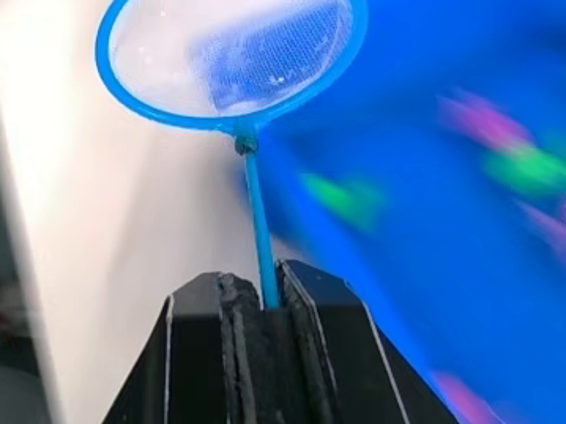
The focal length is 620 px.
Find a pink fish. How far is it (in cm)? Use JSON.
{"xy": [469, 114], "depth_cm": 28.7}
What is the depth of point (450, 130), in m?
0.289
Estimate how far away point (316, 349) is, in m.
0.068
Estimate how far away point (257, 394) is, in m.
0.066
